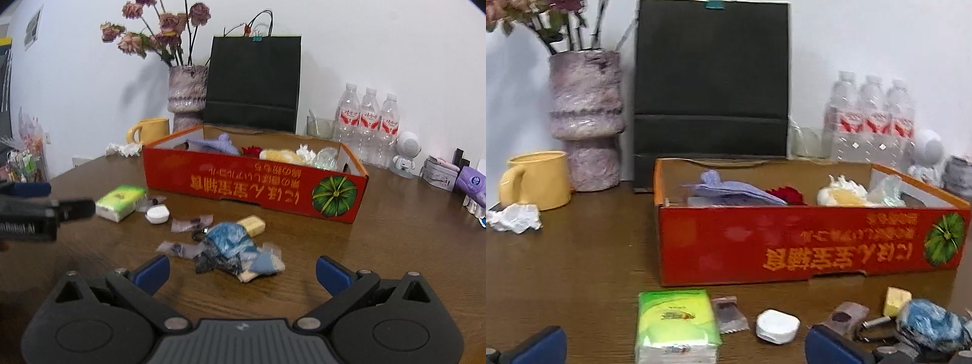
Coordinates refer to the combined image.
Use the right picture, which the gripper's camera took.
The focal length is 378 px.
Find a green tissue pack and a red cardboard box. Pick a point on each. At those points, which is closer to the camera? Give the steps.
Green tissue pack: at (676, 333), depth ≈ 22.2 cm
Red cardboard box: at (810, 242), depth ≈ 30.5 cm
Comparison: 22.2 < 30.5
Closer to the camera: green tissue pack
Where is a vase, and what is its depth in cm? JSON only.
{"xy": [587, 119], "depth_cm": 56.6}
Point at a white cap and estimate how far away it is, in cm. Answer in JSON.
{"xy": [777, 326], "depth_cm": 24.0}
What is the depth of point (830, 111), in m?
0.67
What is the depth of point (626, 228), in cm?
45.7
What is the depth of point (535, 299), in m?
0.30
